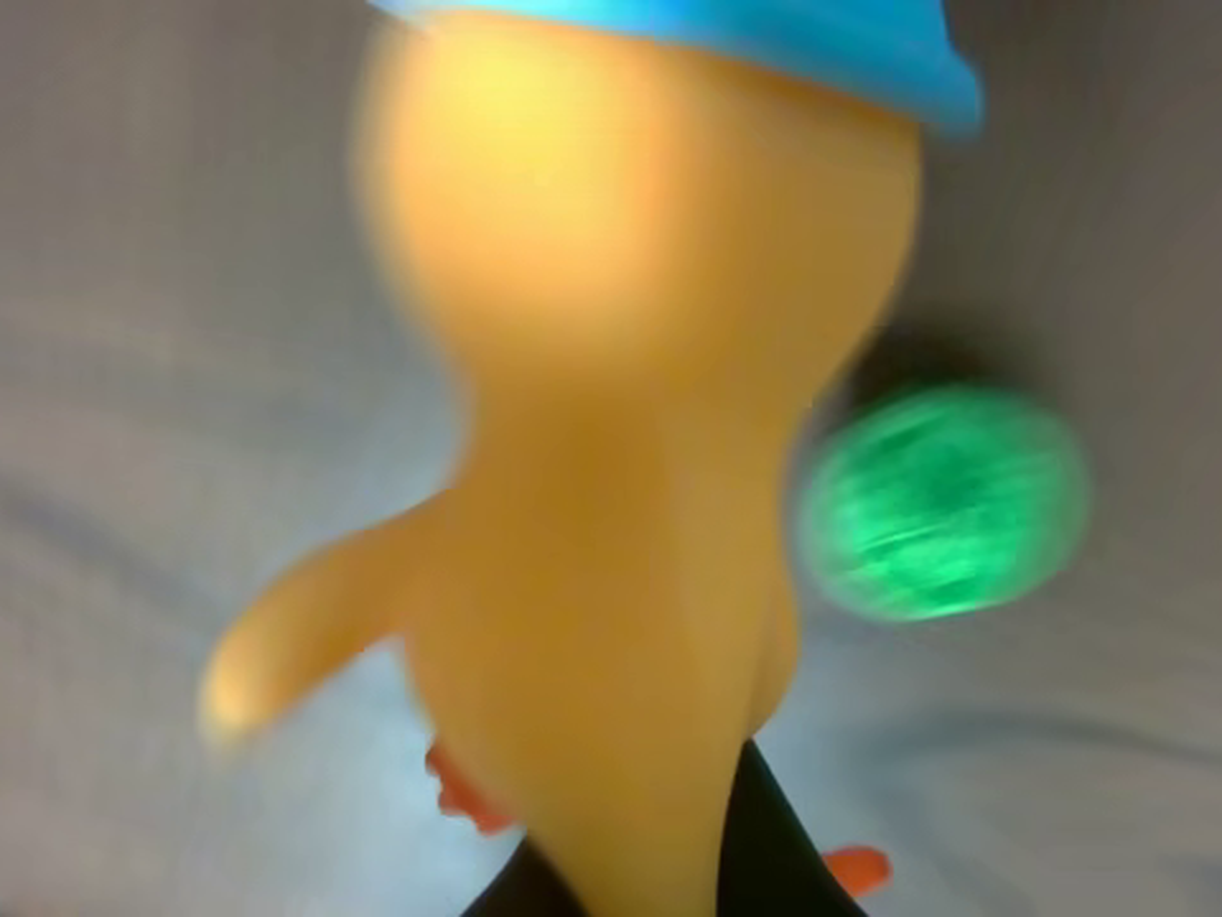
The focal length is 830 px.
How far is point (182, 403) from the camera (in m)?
0.223
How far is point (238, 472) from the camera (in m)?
0.227
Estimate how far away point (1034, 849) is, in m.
0.244
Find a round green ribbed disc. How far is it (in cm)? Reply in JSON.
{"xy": [945, 482], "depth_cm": 19.3}
